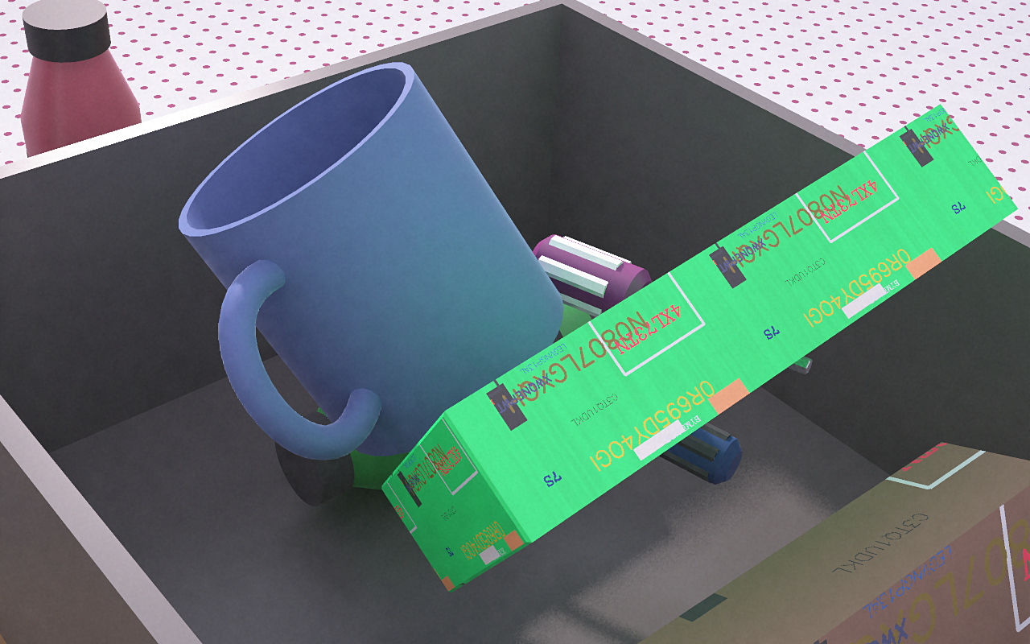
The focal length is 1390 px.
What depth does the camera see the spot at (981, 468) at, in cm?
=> 40.1
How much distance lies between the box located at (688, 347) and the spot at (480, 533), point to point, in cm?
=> 6.7
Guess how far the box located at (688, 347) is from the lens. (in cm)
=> 33.8
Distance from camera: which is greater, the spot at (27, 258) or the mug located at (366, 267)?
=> spot at (27, 258)
